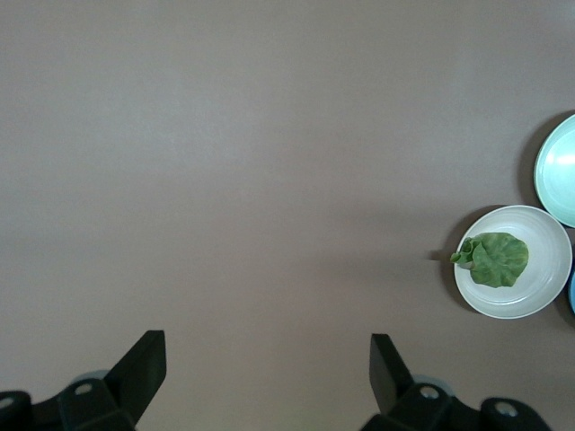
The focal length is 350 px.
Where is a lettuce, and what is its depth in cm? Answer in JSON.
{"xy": [492, 259], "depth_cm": 58.6}
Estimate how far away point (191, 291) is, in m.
0.615
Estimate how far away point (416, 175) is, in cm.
58.4
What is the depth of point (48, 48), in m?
0.555
